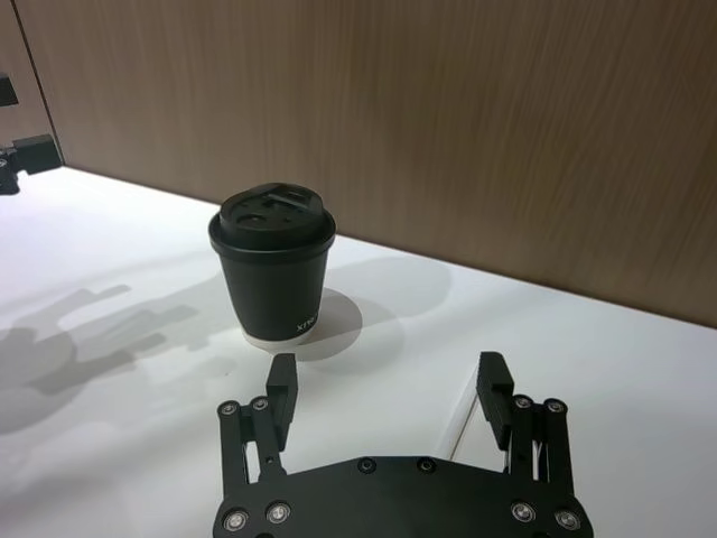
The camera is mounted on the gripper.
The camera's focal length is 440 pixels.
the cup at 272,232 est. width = 3.0 in
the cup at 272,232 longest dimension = 4.7 in
